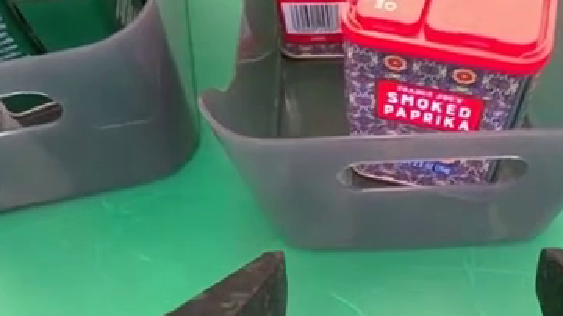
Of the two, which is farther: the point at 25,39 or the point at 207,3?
the point at 207,3

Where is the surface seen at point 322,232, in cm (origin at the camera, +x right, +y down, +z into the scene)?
(1.7, 3.0, 20.5)

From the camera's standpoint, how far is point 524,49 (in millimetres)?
150

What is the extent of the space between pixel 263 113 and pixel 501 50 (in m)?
0.118

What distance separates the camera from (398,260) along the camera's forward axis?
216 millimetres

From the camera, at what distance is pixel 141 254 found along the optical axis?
0.236 meters

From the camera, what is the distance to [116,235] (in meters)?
0.244

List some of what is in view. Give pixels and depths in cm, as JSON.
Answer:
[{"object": "red-tin tray", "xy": [432, 201], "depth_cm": 17.9}]

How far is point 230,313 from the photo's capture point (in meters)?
0.076

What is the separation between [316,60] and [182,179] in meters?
0.095

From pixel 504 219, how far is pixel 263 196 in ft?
0.310

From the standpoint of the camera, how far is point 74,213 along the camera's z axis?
0.255 m

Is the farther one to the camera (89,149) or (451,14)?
(89,149)

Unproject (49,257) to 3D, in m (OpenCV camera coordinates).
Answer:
(-0.102, 0.045, 0.242)

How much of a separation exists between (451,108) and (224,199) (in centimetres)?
11.9

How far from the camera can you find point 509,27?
15.4 centimetres

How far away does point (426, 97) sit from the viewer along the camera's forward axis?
17.8 cm

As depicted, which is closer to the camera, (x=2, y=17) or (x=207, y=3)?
(x=2, y=17)
